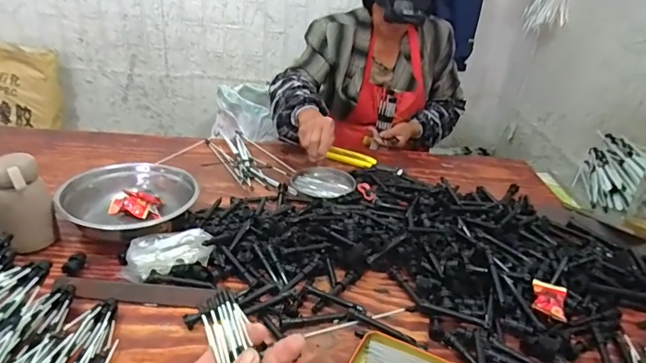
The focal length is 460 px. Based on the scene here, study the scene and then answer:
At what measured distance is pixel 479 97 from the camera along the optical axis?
2.19m

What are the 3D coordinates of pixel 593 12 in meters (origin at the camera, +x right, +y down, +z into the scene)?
(0.844, -0.527, 1.418)

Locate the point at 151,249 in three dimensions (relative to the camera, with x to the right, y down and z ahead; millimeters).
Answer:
(-261, 104, 694)

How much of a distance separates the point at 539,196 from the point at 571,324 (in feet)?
1.44

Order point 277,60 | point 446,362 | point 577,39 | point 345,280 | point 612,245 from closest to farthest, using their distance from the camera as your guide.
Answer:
1. point 446,362
2. point 345,280
3. point 612,245
4. point 577,39
5. point 277,60

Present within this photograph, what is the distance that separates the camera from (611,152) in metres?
1.18

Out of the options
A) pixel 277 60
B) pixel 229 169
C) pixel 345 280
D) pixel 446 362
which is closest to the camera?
pixel 446 362

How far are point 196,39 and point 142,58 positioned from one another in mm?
261

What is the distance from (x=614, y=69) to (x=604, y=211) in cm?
55.2

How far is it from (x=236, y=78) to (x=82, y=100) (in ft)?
2.35

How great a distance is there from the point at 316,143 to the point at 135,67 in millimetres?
1400

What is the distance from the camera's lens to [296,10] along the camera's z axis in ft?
6.40

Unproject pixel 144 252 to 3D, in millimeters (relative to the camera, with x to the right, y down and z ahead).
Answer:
(-269, 108, 688)

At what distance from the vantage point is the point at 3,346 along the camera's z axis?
483 mm

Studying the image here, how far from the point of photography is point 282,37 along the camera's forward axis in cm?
197.2

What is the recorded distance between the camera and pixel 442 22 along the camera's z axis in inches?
57.12

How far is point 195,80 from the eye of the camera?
202.1cm

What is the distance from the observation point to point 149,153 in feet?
3.71

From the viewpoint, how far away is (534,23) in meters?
1.67

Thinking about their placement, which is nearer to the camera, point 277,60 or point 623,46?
point 623,46

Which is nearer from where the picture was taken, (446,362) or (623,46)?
(446,362)

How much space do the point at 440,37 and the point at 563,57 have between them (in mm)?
515

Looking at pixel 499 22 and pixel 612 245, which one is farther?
pixel 499 22
